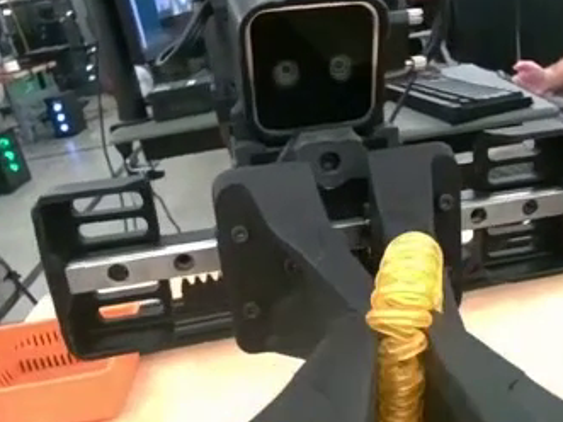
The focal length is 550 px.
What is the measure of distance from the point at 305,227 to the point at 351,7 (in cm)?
8.1

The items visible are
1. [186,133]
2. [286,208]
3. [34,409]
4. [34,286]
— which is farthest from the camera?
[34,286]

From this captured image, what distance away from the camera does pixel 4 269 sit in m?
2.317

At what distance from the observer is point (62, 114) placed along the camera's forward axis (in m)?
5.431

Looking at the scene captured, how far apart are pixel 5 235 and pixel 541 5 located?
3.784m

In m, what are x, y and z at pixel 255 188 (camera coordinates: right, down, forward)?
(-0.007, -0.006, 0.161)

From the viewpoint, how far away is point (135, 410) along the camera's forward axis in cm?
49.7

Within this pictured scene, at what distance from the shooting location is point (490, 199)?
0.629 feet

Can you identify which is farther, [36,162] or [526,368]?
[36,162]

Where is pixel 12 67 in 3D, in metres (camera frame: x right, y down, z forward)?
(-2.302, -1.236, 5.014)

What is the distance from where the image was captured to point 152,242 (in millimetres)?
194

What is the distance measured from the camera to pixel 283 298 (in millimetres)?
164

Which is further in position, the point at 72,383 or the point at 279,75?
the point at 72,383

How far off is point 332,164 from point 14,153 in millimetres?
5191

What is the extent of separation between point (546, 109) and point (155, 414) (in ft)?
2.626

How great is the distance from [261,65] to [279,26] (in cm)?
1.4

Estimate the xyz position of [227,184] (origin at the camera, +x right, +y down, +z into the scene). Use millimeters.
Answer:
(-15, -8, 163)

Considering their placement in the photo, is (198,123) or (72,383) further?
(198,123)

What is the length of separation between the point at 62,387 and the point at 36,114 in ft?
17.595

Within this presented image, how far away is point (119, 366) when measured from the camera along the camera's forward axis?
19.80 inches

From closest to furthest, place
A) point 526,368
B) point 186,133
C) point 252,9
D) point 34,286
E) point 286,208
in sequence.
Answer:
point 286,208, point 252,9, point 526,368, point 186,133, point 34,286

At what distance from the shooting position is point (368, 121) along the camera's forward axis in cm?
20.6

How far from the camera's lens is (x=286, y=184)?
162 millimetres
